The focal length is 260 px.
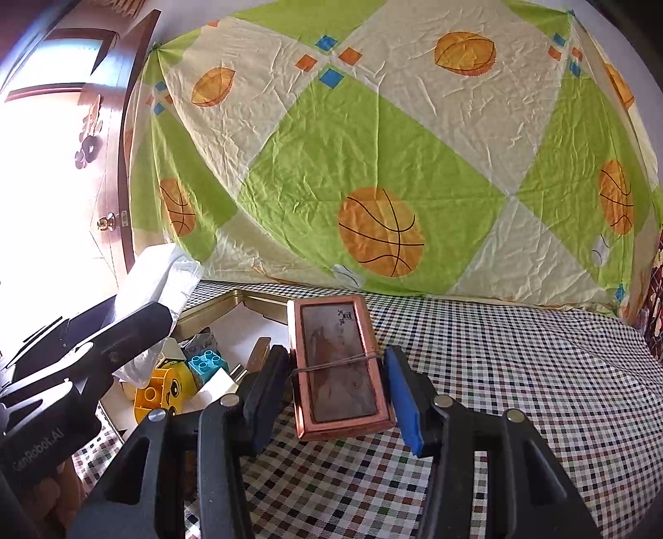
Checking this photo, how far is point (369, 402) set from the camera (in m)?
0.100

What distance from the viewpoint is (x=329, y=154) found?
16.35 inches

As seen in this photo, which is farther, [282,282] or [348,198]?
[282,282]

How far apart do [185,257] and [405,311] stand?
36.6 centimetres

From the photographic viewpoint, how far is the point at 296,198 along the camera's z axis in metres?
0.462

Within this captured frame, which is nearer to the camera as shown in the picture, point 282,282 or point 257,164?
point 257,164

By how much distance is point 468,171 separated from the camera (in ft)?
1.179

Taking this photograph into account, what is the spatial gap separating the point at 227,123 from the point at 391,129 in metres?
0.351

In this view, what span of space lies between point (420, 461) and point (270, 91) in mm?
621

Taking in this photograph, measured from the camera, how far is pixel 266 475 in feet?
0.477

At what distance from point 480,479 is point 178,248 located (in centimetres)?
25.6

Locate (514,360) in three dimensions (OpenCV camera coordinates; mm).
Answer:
(238, 98, 264)

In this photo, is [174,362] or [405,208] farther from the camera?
[405,208]

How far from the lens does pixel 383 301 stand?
471 mm

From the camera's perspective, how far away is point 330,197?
1.450 ft

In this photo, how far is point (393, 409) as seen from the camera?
9.9 cm

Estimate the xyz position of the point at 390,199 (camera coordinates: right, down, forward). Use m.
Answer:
(0.097, -0.148, 0.414)

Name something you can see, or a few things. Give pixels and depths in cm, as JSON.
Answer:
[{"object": "teal studded block", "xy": [207, 361], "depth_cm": 22.2}, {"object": "checked tablecloth", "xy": [517, 374], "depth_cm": 23.7}, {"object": "copper-rimmed flat case", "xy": [341, 367], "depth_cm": 11.0}]
